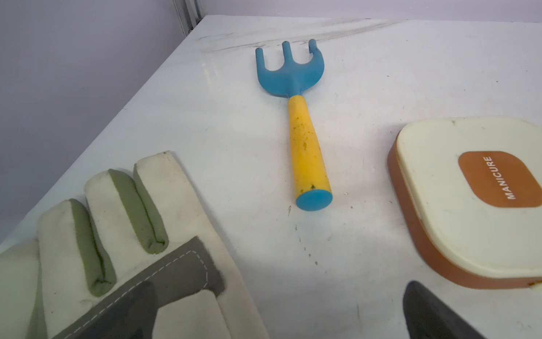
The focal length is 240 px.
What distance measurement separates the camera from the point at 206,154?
22.1cm

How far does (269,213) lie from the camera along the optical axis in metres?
0.180

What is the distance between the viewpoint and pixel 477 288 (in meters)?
0.135

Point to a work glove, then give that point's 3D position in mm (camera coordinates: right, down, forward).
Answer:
(98, 243), at (-112, 45, 169)

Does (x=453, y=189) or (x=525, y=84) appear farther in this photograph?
(x=525, y=84)

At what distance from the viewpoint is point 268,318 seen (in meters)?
0.142

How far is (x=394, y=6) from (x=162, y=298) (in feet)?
1.417

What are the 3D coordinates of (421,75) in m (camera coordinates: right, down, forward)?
(0.164, -0.096, 0.255)

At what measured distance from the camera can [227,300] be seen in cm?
14.2

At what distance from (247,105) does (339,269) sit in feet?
0.563

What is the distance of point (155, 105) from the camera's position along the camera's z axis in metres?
0.275

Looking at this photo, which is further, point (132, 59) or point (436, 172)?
point (132, 59)

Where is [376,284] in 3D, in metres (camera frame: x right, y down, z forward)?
(0.062, 0.063, 0.145)

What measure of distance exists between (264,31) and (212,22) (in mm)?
100

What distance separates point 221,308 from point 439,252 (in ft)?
0.404

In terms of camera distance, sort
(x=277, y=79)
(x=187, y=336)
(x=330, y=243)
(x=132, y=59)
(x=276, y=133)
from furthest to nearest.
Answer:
(x=132, y=59), (x=277, y=79), (x=276, y=133), (x=330, y=243), (x=187, y=336)

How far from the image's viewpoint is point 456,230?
0.130 metres

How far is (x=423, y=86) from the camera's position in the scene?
0.800 feet
